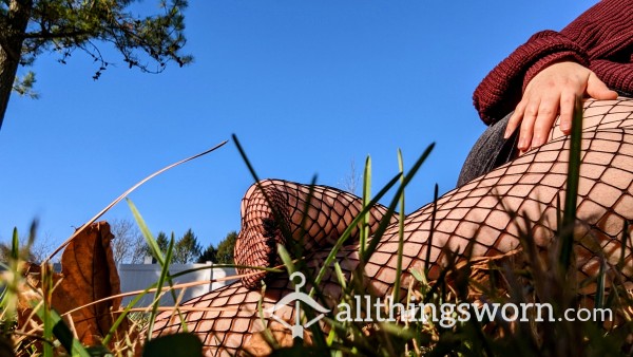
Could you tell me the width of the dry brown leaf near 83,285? 72mm.
